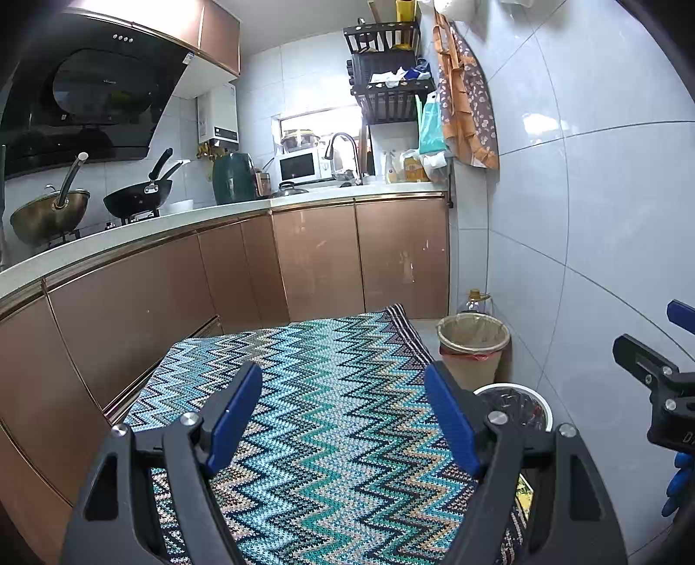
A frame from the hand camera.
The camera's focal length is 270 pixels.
viewer distance to the spot at pixel (417, 311): 140.6 centimetres
farther of the spot at pixel (280, 354) and the spot at pixel (455, 187): the spot at pixel (455, 187)
zigzag cloth pixel: (322, 391)
